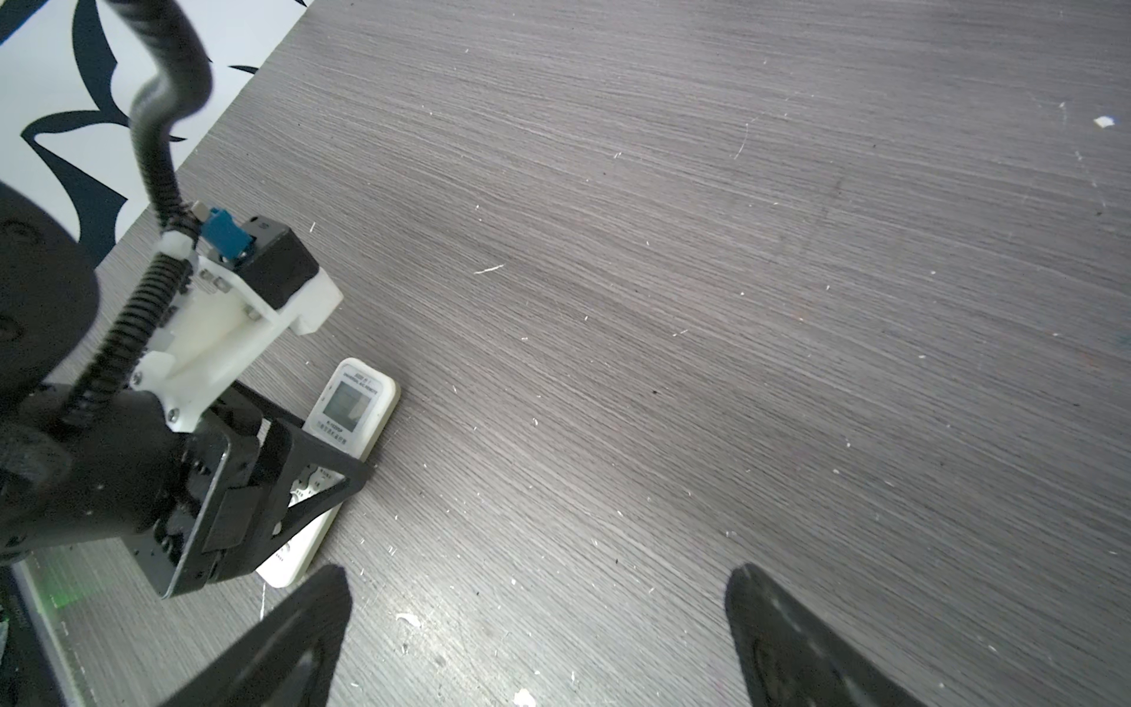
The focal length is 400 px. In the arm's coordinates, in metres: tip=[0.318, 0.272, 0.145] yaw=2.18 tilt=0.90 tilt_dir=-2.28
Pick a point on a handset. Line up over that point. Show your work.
Handset: pixel (352, 406)
Where the gripper would land: (608, 557)
Error right in the picture ≈ -0.159 m
Error up in the picture ≈ 0.084 m
Picture right, in the arm's axes = (cos(yaw), sin(yaw)) = (cos(2.18), sin(2.18)) = (-0.572, 0.820)
Picture up, in the arm's axes = (-sin(yaw), cos(yaw)) = (-0.820, -0.572)
Move = error right · picture right + error up · picture up = -0.159 · (-0.572, 0.820) + 0.084 · (-0.820, -0.572) = (0.022, -0.178) m
New position = tip + move = (0.318, 0.272) + (0.022, -0.178) = (0.340, 0.094) m
Length of the move = √(0.022² + (-0.178)²) = 0.179 m
Lined up to begin with (within 0.02 m)? 0.179 ≥ 0.02, so no
